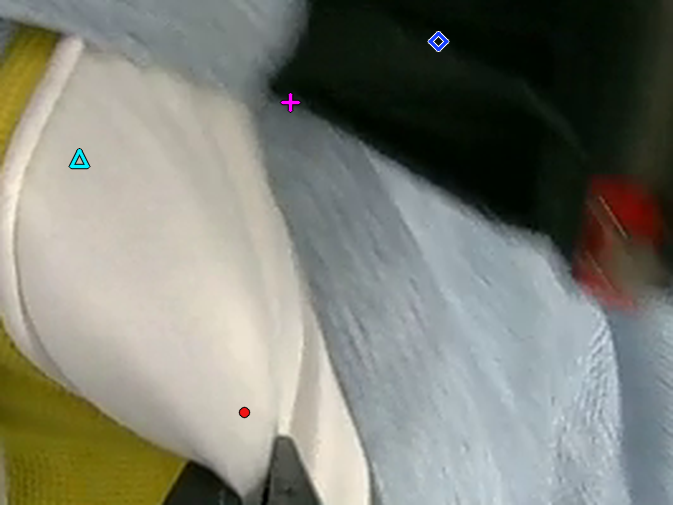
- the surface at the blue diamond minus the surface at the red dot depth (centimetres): 2.6
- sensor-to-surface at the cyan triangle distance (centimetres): 13.0
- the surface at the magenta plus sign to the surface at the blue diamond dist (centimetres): 3.3
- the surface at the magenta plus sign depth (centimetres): 17.0
